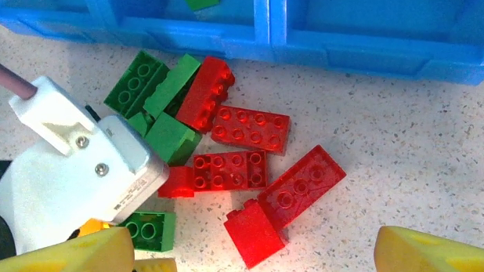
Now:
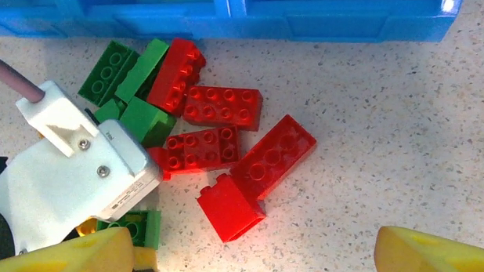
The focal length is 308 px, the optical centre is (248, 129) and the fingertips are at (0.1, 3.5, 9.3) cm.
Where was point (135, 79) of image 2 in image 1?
[165, 94]
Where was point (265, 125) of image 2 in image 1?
[293, 150]
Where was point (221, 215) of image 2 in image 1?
[246, 240]
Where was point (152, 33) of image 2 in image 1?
[183, 48]
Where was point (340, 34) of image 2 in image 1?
[377, 68]
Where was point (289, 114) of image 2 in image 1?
[319, 144]
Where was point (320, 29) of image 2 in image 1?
[358, 62]
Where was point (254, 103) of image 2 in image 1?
[284, 130]
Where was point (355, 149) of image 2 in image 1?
[381, 183]
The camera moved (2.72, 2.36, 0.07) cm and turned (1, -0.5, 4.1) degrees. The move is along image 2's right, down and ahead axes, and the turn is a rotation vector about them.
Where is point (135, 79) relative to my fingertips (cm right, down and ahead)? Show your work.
Match in image 1: (165, 94)
Lens distortion: small
Without the rotation = (165, 94) rotated by (-1, 0.5, -4.1) degrees = (166, 105)
Disparity in x = 166 − 135 = 31 px
Pixels from centre = 166 − 248 = -82 px
Depth = (focal length × move right − pixels from centre × move ahead) ÷ disparity = (308 × 2.72 − (-82) × 0.07) ÷ 31 = (837.76 − (-5.74)) ÷ 31 = 843.5 ÷ 31 = 27.2 cm
Right of the camera = (x − centre x) × depth ÷ focal length = (135 − 248) × 27.2 ÷ 308 = -10.0 cm
Down from the camera = (y − centre y) × depth ÷ focal length = (79 − 129) × 27.2 ÷ 308 = -4.4 cm
From the fingertips = (right, down, depth) − fingertips = (-10.0, -4.4, 27.2) − (0.1, 3.5, 9.3) = (-10.1, -7.9, 17.9) cm
Would closing now pinch that exact spot? no
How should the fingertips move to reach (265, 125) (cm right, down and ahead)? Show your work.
Match in image 1: (293, 150)
Lens distortion: small
Without the rotation = (293, 150) rotated by (-1, 0.5, -4.1) degrees = (297, 152)
Disparity in x = 297 − 265 = 32 px
Pixels from centre = 297 − 248 = 49 px
Depth = (focal length × move right − pixels from centre × move ahead) ÷ disparity = (308 × 2.72 − 49 × 0.07) ÷ 32 = (837.76 − 3.43) ÷ 32 = 834.33 ÷ 32 = 26.1 cm
Right of the camera = (x − centre x) × depth ÷ focal length = (265 − 248) × 26.1 ÷ 308 = 1.4 cm
Down from the camera = (y − centre y) × depth ÷ focal length = (125 − 129) × 26.1 ÷ 308 = -0.3 cm
From the fingertips = (right, down, depth) − fingertips = (1.4, -0.3, 26.1) − (0.1, 3.5, 9.3) = (1.3, -3.8, 16.8) cm
Would closing now pinch that exact spot? no
